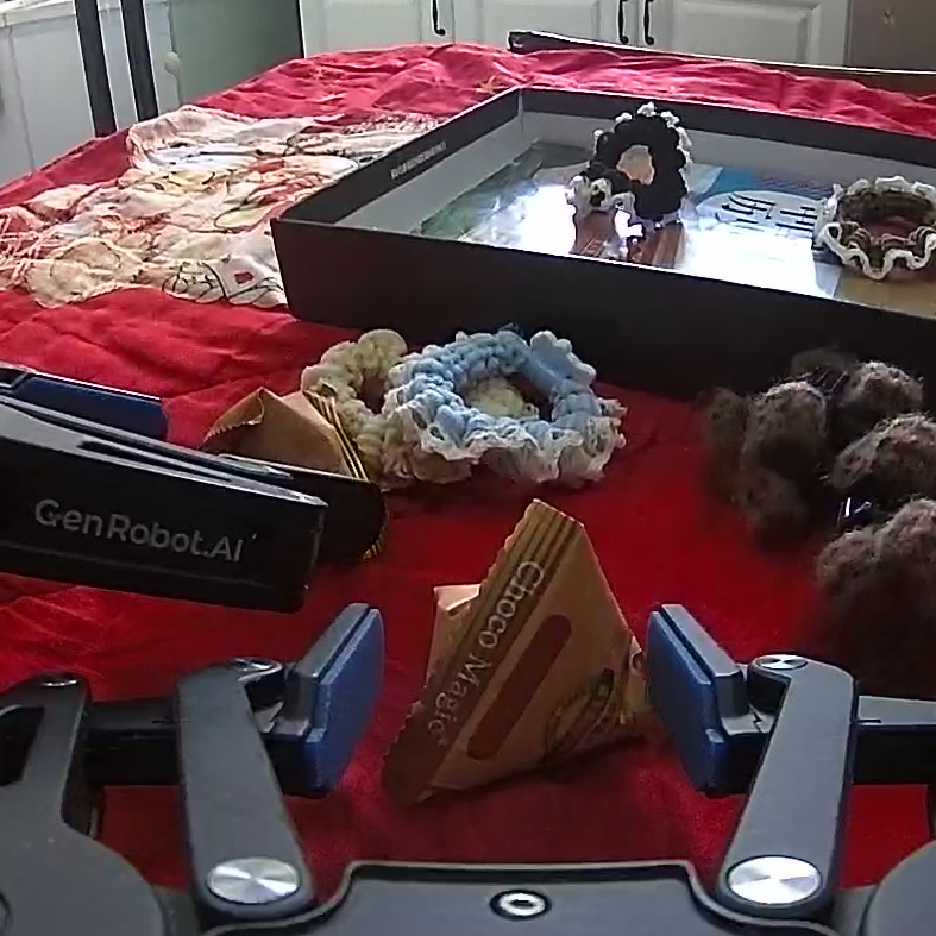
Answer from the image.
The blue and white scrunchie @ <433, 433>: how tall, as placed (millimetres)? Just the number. 27
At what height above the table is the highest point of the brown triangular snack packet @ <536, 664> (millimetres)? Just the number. 50
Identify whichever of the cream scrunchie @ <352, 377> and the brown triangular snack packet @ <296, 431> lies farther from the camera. cream scrunchie
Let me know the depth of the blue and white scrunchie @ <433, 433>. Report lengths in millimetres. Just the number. 223
